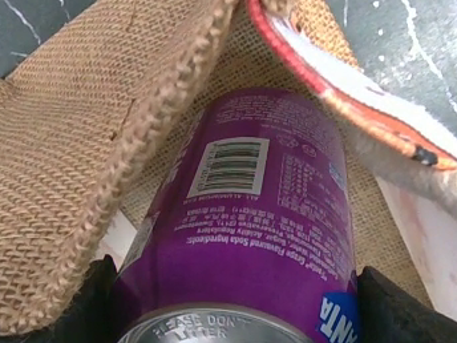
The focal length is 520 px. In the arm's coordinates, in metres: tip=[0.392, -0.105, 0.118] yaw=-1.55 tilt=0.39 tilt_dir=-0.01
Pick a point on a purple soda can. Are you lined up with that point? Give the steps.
Purple soda can: at (234, 298)
Spot straight below the gripper: (235, 274)
Error right in the image ~ 0.000 m
Error up in the image ~ 0.019 m (as if seen from straight overhead; perspective puts the point's pixel below the landing spot)
Image right, in the arm's axes = (cos(yaw), sin(yaw)) = (cos(-1.55), sin(-1.55)) = (0.021, -1.000)
Image up, in the arm's axes = (-sin(yaw), cos(yaw)) = (1.000, 0.021)
Move = error right * image right + error up * image up = 0.000 * (0.021, -1.000) + 0.019 * (1.000, 0.021) = (0.019, 0.000) m
Goal = tip + move = (0.392, -0.105) + (0.019, 0.000) = (0.411, -0.105) m
Distance to move = sqrt(0.019**2 + 0.000**2) = 0.019 m
Lined up (within 0.02 m)? 0.019 < 0.02, so yes
